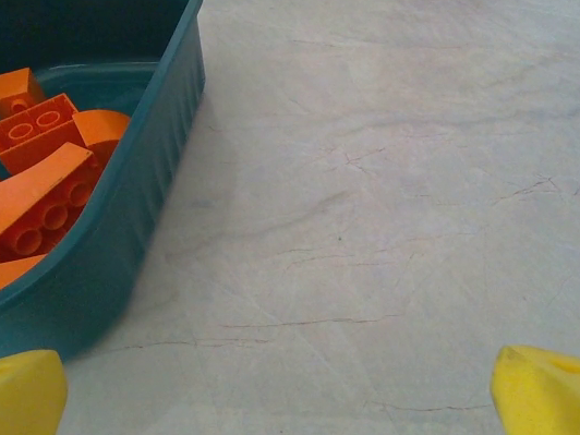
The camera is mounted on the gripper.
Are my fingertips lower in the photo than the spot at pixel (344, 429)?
no

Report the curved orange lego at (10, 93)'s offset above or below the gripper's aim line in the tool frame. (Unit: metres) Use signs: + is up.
+0.024

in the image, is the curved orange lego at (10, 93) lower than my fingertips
no

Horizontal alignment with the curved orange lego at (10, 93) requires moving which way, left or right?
left

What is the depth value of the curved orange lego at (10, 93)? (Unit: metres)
0.246

